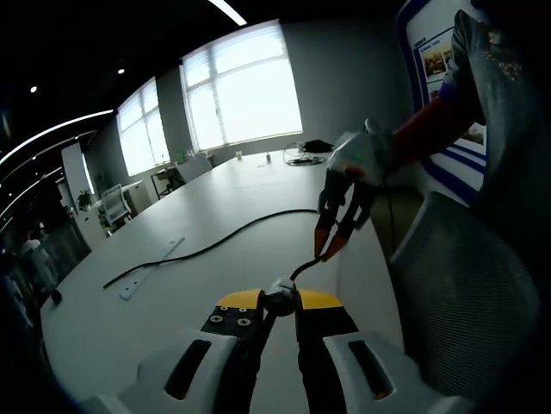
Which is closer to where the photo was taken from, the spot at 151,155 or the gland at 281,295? gland at 281,295
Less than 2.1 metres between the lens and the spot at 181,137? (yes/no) no
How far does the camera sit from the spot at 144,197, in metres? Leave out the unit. 2.86
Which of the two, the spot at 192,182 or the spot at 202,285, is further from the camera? spot at 192,182
